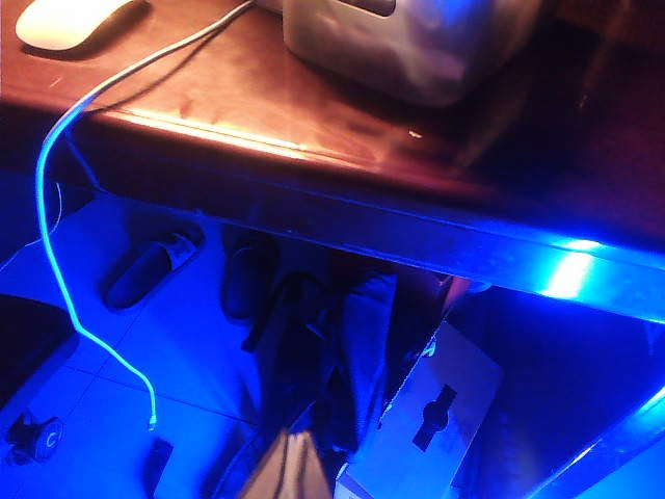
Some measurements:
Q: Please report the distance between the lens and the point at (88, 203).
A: 130.5 cm
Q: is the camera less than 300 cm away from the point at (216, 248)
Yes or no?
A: yes
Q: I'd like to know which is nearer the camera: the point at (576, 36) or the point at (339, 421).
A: the point at (576, 36)
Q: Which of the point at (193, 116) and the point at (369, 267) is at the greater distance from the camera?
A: the point at (369, 267)
